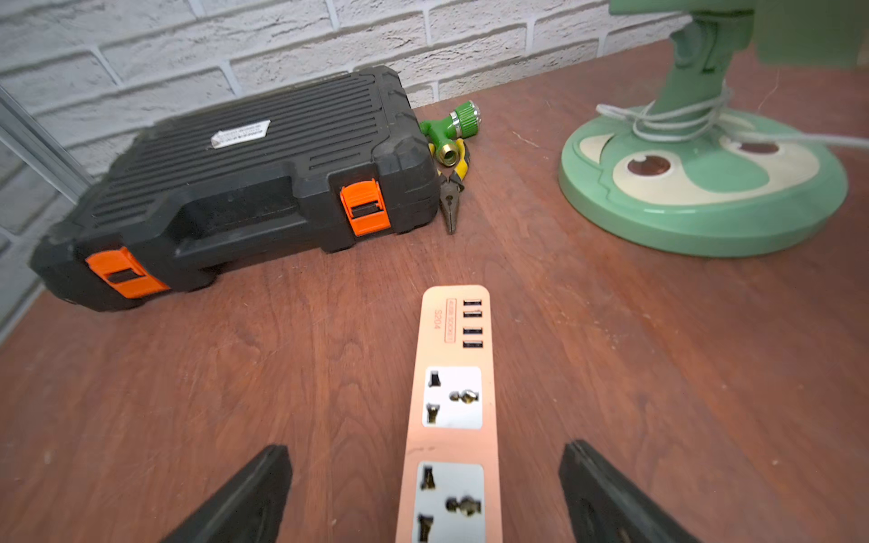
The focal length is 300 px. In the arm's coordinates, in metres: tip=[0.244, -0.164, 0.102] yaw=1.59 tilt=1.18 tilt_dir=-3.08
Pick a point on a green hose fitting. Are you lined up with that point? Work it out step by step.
Green hose fitting: at (460, 125)
Where the gripper would land, going straight down: (443, 486)
Gap right in the image ≈ 0.032 m
Gap up in the image ≈ 0.380 m
Image right, in the arm's axes = (cos(yaw), sin(yaw)) = (cos(1.59), sin(1.59)) = (-0.019, 1.000)
Image up, in the arm's axes = (-sin(yaw), cos(yaw)) = (-1.000, -0.019)
Move = gap right × image right + gap up × image up = 0.032 × (-0.019, 1.000) + 0.380 × (-1.000, -0.019) = (-0.381, 0.025) m
New position = tip + move = (0.244, -0.164) + (-0.381, 0.025) = (-0.137, -0.139) m
Length of the move = √((-0.381)² + 0.025²) = 0.382 m
Lined up (within 0.02 m)? 0.382 ≥ 0.02, so no
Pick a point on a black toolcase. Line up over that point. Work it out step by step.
Black toolcase: at (191, 204)
Where the gripper would land, going straight down: (443, 486)
Gap right in the image ≈ -0.226 m
Gap up in the image ≈ 0.206 m
Image right, in the arm's axes = (cos(yaw), sin(yaw)) = (cos(1.59), sin(1.59)) = (-0.019, 1.000)
Image up, in the arm's axes = (-sin(yaw), cos(yaw)) = (-1.000, -0.019)
Move = gap right × image right + gap up × image up = -0.226 × (-0.019, 1.000) + 0.206 × (-1.000, -0.019) = (-0.202, -0.230) m
New position = tip + move = (0.244, -0.164) + (-0.202, -0.230) = (0.042, -0.394) m
Length of the move = √((-0.202)² + (-0.230)²) = 0.306 m
Lined up before moving (within 0.02 m)? 0.306 ≥ 0.02, so no
